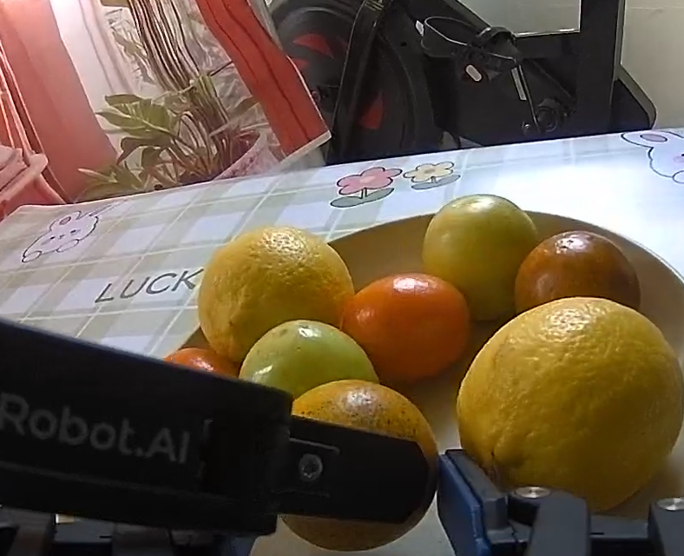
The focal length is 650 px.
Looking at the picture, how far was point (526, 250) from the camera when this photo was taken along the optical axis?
21.5cm

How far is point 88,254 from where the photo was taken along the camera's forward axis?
423 millimetres

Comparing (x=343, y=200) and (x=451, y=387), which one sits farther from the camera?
(x=343, y=200)

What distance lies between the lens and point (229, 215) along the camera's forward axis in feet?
1.327

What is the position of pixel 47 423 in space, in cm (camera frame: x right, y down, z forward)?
(-3.3, 1.6, 6.6)

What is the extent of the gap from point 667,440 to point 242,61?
1.112 m

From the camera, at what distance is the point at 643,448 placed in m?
0.132

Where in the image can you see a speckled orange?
(367, 419)

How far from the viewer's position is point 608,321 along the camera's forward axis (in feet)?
0.463

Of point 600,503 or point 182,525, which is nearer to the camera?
point 182,525

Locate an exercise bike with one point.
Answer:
(439, 20)

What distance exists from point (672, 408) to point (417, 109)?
1.045 metres

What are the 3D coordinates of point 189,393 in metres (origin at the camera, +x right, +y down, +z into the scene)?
(-0.019, 0.014, 0.078)

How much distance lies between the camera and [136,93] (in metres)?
1.024

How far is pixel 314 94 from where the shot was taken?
4.101 ft

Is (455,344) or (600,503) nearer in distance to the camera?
(600,503)

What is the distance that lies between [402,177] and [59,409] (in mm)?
329

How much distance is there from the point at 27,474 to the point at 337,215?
0.303m

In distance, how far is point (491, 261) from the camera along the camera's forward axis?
215mm
